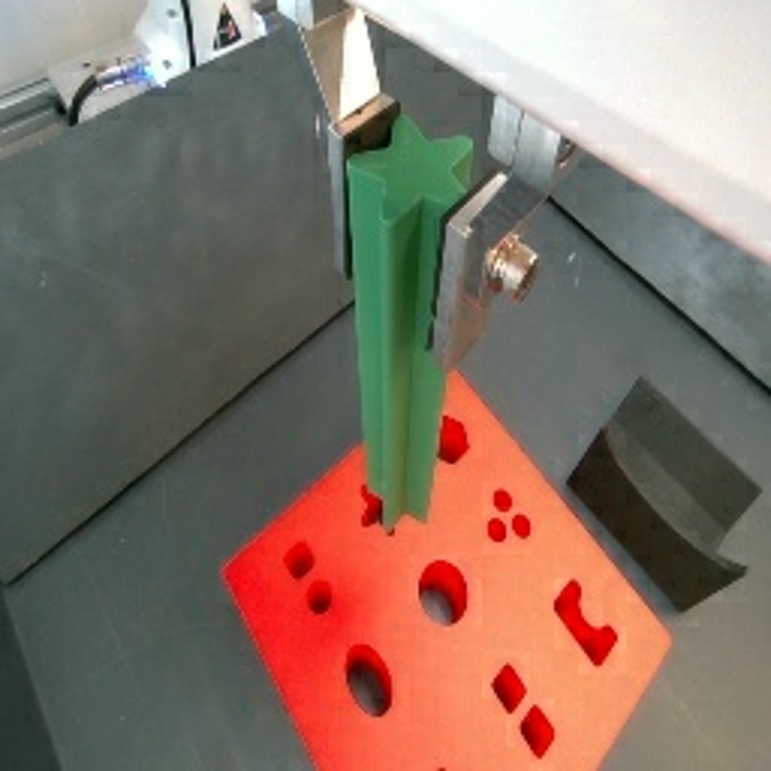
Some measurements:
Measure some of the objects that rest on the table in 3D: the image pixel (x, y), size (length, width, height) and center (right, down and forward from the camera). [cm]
- black curved block: [649, 477], [11.9, 11.0, 6.4], [24.6, 6.2, 41.1] cm

